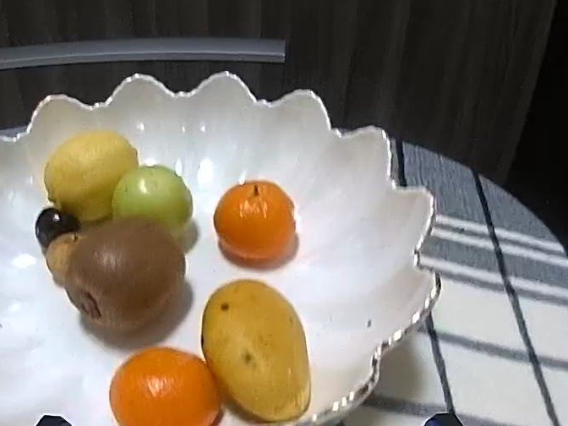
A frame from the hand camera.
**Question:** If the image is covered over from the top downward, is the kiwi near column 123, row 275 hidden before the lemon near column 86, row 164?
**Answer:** no

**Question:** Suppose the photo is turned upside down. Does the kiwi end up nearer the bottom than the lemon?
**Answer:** no

